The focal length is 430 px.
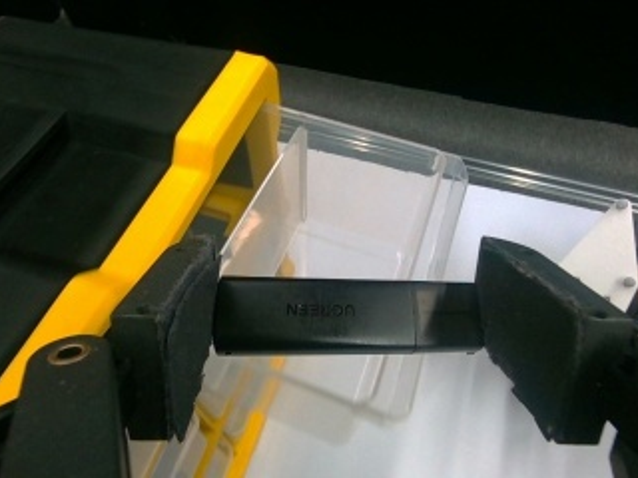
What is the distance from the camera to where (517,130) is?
1.39 m

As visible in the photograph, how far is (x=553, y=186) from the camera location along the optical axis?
1319mm

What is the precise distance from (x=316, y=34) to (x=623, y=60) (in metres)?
0.86

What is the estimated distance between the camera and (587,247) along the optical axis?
1.003ft

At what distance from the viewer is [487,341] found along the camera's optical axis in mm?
88

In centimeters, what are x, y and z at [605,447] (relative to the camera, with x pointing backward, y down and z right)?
(-39.2, 18.8, 25.7)

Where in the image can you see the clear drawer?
[355, 200]

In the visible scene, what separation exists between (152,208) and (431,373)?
353 millimetres

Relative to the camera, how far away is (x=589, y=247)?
305mm

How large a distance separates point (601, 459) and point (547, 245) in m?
0.23

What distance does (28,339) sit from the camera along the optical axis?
0.12 m

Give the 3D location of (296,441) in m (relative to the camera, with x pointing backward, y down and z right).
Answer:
(-0.395, 0.186, -0.021)

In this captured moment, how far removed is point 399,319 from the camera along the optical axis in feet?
0.29

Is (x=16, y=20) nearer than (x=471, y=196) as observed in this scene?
Yes

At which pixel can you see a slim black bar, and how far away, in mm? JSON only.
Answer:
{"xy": [325, 317], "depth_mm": 87}

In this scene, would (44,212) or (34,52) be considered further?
(34,52)

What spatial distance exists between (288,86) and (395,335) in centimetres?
140.9

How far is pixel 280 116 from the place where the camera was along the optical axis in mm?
210

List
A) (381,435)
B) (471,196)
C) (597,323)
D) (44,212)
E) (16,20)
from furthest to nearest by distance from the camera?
1. (471,196)
2. (381,435)
3. (16,20)
4. (44,212)
5. (597,323)
